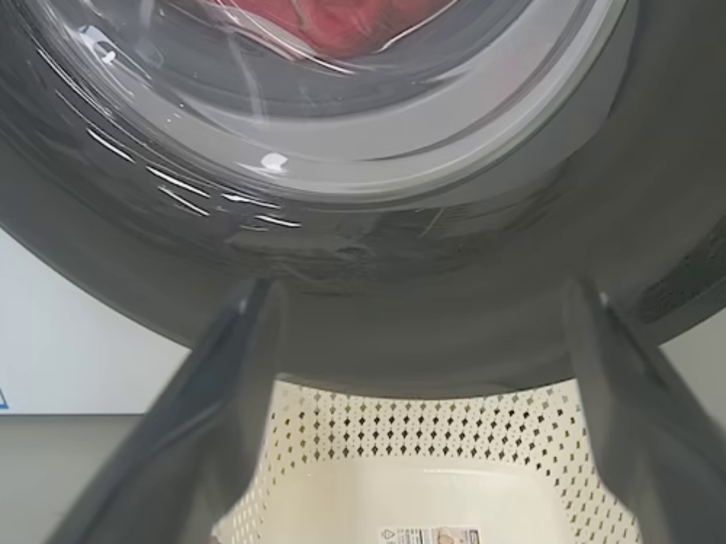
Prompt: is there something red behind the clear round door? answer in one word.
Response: yes

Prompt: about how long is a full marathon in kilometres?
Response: a full marathon is about 42.2 kilometres long.

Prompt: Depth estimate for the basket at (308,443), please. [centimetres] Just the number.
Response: 60.5

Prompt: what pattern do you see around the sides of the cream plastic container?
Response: rows of small diamond-shaped holes

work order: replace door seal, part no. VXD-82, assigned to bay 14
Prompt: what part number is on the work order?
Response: the part number is VXD-82.

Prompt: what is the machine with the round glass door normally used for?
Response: it's normally used for washing or drying clothes.

